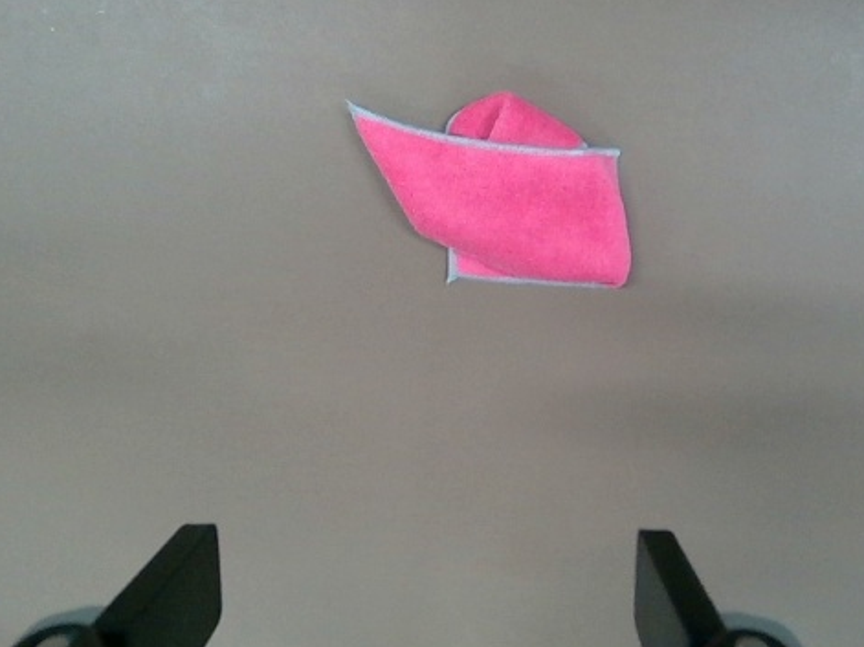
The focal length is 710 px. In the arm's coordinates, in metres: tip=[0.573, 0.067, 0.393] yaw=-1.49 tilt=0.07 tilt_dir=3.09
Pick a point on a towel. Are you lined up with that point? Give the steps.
Towel: pixel (503, 200)
Going straight down, the gripper lands at: (467, 266)
Error right in the picture ≈ 0.027 m
Error up in the picture ≈ 0.052 m
Picture right, in the arm's axes = (cos(yaw), sin(yaw)) = (cos(-1.49), sin(-1.49)) = (0.081, -0.997)
Picture up, in the arm's axes = (-sin(yaw), cos(yaw)) = (0.997, 0.081)
Move = error right × picture right + error up × picture up = 0.027 × (0.081, -0.997) + 0.052 × (0.997, 0.081) = (0.054, -0.023) m
New position = tip + move = (0.573, 0.067) + (0.054, -0.023) = (0.627, 0.044) m
Distance to move = √(0.054² + (-0.023)²) = 0.059 m
Lined up (within 0.02 m)? 0.059 ≥ 0.02, so no
